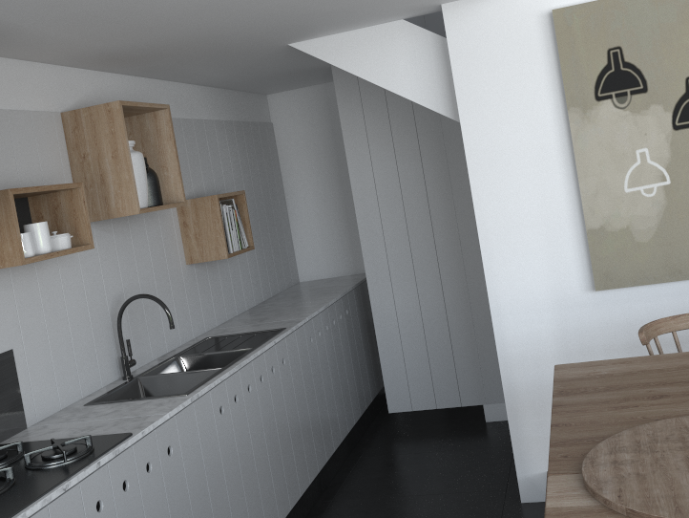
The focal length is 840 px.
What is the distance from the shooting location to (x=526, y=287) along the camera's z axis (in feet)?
12.4

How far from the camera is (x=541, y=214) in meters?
3.73

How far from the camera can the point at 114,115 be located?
3.51m

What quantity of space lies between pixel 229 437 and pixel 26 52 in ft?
5.66

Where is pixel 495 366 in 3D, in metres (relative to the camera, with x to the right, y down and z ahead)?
(0.91, 0.64, 5.10)

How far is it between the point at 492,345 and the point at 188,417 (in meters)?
2.44

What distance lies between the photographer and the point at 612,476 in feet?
5.78

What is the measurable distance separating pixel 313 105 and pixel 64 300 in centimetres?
305

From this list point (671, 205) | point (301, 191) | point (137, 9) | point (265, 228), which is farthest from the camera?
point (301, 191)

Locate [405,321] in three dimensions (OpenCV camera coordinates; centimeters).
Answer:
(37, 38, 521)

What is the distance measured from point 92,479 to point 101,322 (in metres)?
1.27

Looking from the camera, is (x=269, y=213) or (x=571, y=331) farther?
(x=269, y=213)

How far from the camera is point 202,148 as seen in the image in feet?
16.2

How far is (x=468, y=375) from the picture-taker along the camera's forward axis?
5.15 metres

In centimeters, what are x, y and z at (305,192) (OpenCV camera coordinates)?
(-28, -49, 616)

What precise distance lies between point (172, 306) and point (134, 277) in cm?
38

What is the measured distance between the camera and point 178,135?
464 centimetres

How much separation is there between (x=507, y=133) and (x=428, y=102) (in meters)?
0.44

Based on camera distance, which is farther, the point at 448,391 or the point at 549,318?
the point at 448,391

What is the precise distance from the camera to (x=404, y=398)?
5.28 m

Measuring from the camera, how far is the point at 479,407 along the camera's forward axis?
548 centimetres

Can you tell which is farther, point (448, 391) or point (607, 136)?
point (448, 391)

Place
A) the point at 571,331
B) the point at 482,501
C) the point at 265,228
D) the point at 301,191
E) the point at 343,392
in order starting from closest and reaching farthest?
1. the point at 571,331
2. the point at 482,501
3. the point at 343,392
4. the point at 265,228
5. the point at 301,191
